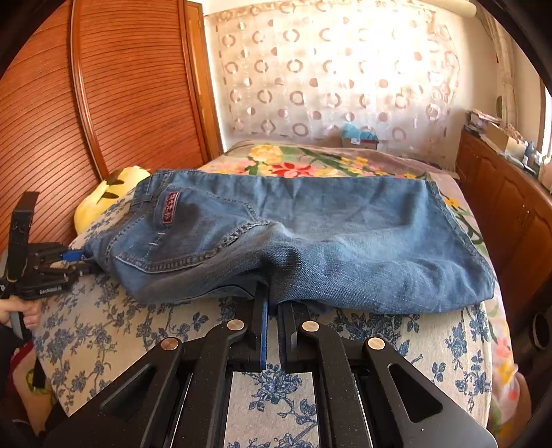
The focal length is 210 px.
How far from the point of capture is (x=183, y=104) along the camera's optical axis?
3.280 feet

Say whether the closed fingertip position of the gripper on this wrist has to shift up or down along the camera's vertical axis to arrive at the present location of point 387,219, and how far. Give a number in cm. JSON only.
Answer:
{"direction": "up", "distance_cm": 4.8}

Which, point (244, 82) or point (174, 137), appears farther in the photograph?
point (244, 82)

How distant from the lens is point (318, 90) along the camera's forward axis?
156.0 centimetres

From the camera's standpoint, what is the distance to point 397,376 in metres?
0.05

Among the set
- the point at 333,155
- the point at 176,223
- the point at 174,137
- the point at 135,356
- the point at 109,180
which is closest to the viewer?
the point at 135,356

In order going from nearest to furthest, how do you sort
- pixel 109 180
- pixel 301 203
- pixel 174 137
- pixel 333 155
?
1. pixel 301 203
2. pixel 109 180
3. pixel 174 137
4. pixel 333 155

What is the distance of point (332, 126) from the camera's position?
68.20 inches

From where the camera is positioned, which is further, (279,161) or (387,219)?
(279,161)

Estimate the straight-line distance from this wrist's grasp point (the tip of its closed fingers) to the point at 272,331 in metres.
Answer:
0.07

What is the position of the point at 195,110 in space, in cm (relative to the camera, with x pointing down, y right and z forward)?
(-72.3, -45.9, 110.1)

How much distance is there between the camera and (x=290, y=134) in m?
1.93

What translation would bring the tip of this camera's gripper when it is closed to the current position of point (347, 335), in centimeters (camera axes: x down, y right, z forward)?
(5.5, 6.4, 2.7)

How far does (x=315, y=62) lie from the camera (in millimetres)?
1396

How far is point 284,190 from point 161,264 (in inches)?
7.64

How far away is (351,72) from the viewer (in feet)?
4.41

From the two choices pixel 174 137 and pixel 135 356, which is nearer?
pixel 135 356

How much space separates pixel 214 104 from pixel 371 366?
8.015ft

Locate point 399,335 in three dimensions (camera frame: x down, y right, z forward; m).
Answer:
(0.095, 0.114, 0.145)

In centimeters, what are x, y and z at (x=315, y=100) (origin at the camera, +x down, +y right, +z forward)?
(-115.1, 40.7, 163.2)

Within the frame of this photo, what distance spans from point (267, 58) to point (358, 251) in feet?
6.75

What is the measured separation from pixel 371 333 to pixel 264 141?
53.40 inches

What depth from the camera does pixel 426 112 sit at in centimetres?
124.0

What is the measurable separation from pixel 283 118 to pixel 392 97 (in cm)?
105.3

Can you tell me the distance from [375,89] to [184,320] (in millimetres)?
2000

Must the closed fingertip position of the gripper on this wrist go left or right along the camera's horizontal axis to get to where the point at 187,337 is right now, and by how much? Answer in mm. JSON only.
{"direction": "left", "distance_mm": 79}

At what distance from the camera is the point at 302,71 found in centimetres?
148.6
